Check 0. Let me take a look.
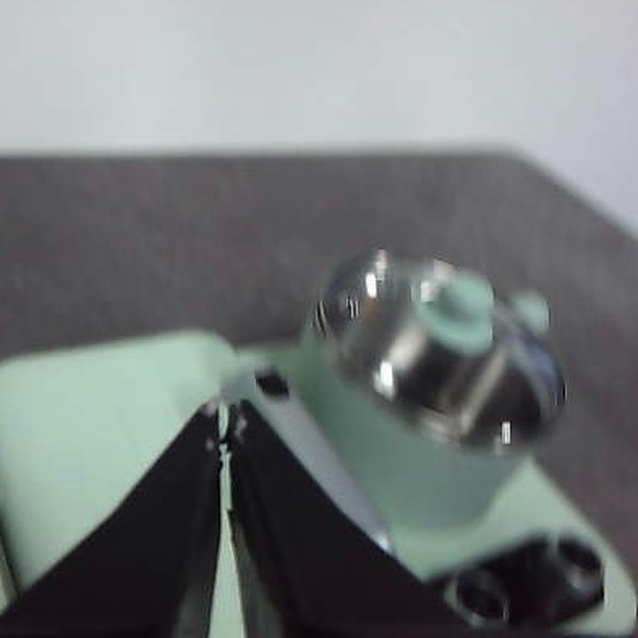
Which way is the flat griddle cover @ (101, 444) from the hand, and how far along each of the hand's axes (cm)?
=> 6.7 cm left, 16.3 cm down and 22.6 cm forward, gripper frame.
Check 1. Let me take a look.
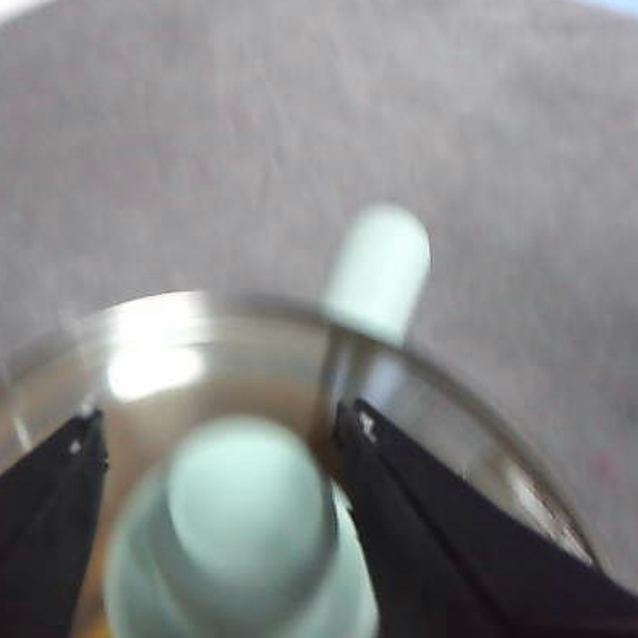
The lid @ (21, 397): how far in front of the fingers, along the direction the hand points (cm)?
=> Around 5.5 cm to go.
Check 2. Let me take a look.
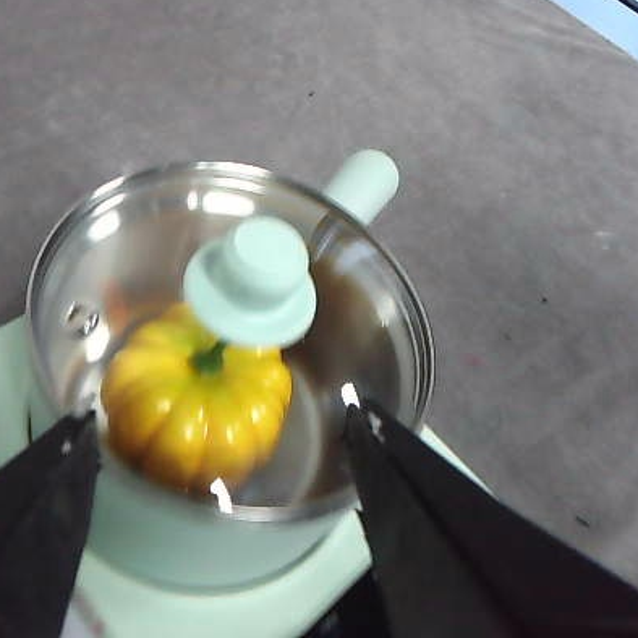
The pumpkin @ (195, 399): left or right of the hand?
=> For the pumpkin @ (195, 399), it's left.
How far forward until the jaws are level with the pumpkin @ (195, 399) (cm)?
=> Still 15.4 cm.
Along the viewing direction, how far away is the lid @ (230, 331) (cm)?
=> I'd estimate 25.6 cm.
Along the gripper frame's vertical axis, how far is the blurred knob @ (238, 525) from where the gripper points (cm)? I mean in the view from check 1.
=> A correction of 1.2 cm down.
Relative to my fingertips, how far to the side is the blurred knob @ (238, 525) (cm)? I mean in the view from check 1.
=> Close to 0.1 cm right.
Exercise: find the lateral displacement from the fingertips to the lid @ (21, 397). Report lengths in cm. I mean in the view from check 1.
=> Should be 5.2 cm left.
